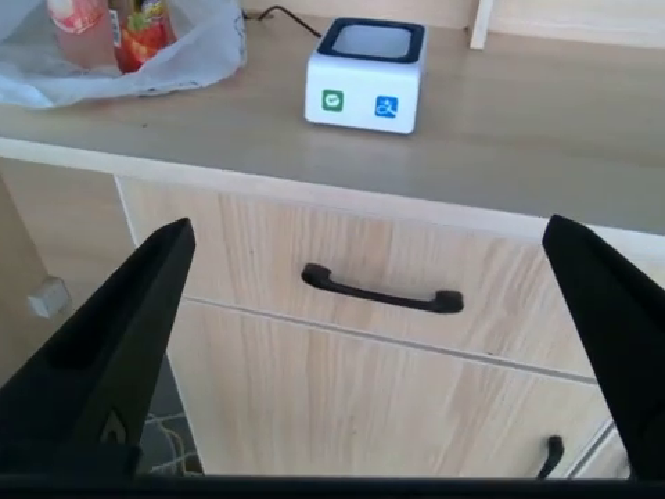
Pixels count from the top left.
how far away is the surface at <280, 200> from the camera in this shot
341 mm
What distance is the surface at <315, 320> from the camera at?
413 mm
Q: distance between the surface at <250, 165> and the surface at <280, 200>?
43 mm
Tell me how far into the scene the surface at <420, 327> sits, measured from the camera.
398 mm
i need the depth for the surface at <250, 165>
358 mm
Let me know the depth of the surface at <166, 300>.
102 mm
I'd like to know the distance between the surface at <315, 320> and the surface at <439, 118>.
237 mm
